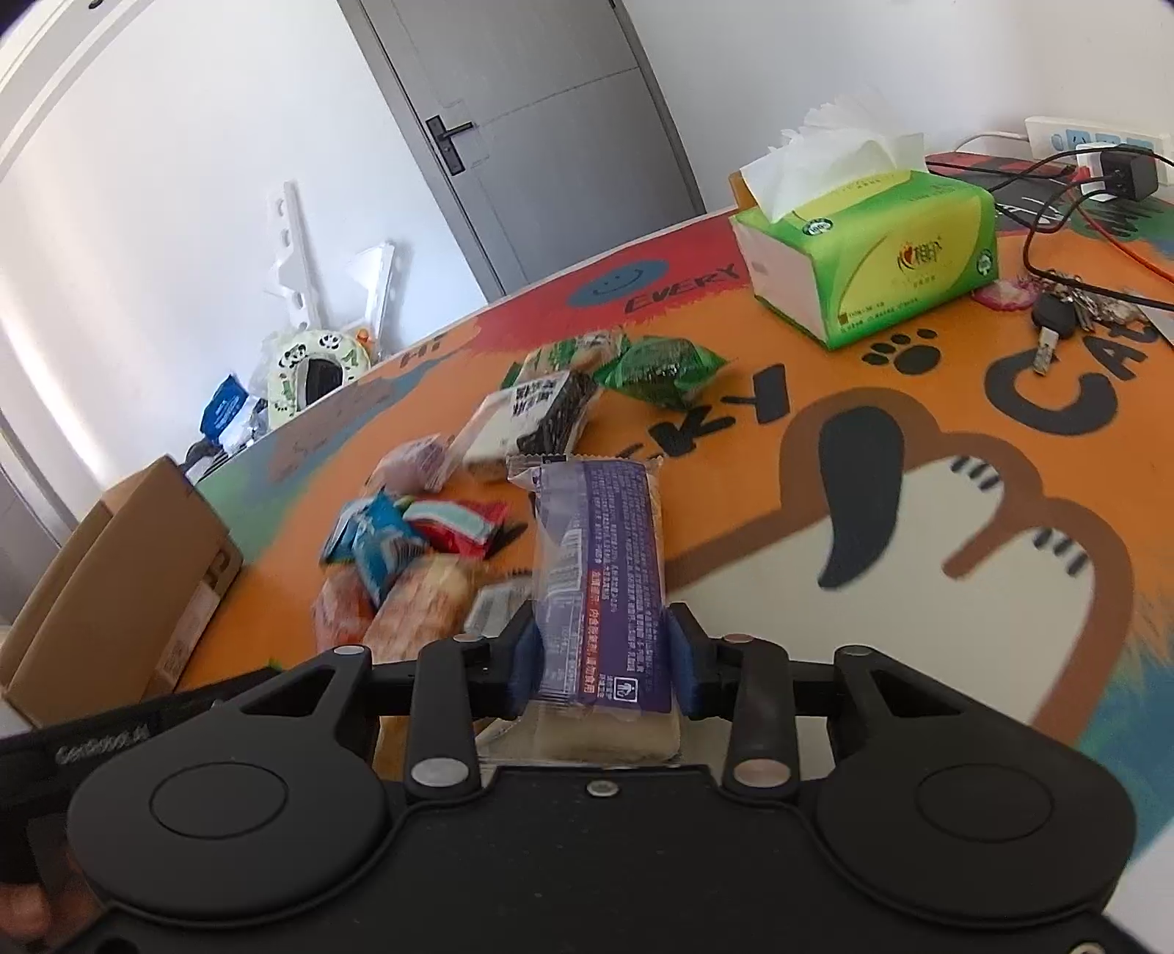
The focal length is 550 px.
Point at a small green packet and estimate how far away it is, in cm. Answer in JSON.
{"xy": [666, 372], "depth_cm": 24.3}
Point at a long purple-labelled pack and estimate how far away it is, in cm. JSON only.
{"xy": [596, 568], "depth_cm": 13.6}
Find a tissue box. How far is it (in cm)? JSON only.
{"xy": [886, 246], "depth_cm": 22.1}
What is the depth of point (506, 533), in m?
0.243
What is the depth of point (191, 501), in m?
0.289
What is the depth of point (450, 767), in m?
0.057
